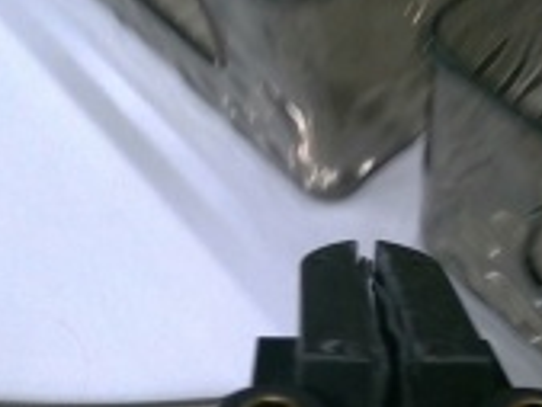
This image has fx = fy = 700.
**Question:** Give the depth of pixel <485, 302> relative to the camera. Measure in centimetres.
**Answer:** Approximately 17.2 centimetres

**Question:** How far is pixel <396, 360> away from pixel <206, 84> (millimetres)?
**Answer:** Approximately 141 millimetres

